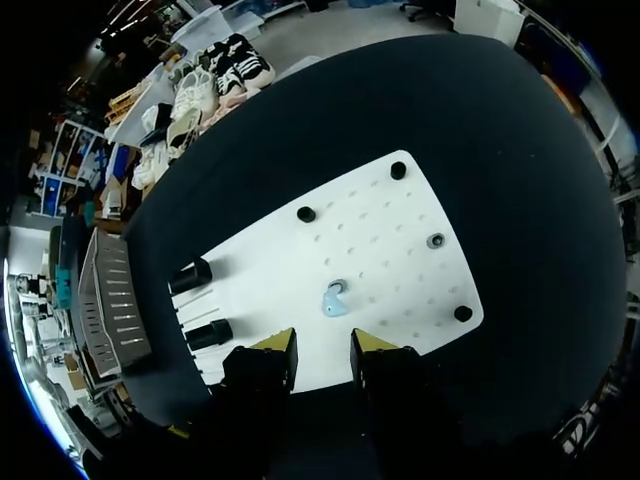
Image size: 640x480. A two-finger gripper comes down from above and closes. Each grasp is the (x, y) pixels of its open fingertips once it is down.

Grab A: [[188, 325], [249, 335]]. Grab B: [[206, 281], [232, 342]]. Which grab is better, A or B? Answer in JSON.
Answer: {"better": "A", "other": "blocked"}

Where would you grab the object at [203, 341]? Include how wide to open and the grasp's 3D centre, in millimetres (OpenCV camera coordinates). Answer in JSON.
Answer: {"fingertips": [[208, 312], [224, 352]], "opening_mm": 43, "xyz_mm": [-106, 80, 177]}

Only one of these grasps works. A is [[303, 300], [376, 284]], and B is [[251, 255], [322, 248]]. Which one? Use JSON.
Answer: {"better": "A", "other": "misses"}

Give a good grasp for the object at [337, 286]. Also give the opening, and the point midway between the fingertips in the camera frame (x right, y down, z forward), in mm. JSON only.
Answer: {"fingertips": [[316, 298], [363, 289]], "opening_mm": 36, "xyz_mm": [11, 32, 150]}

